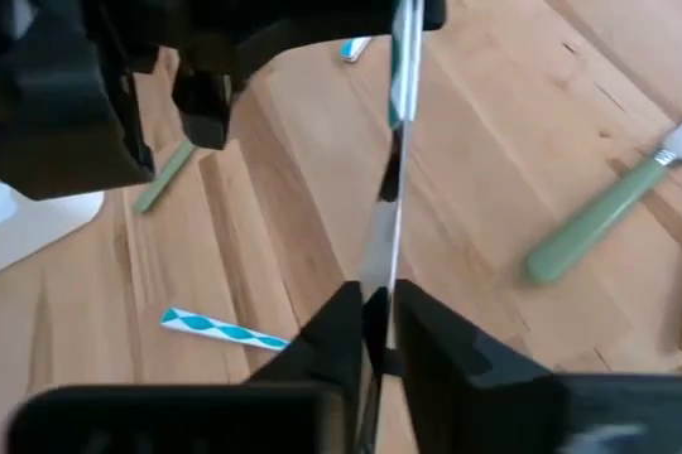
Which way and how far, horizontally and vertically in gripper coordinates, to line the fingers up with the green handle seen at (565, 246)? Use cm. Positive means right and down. [11.8, 3.6]
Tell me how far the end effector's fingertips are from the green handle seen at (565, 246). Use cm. 17.0
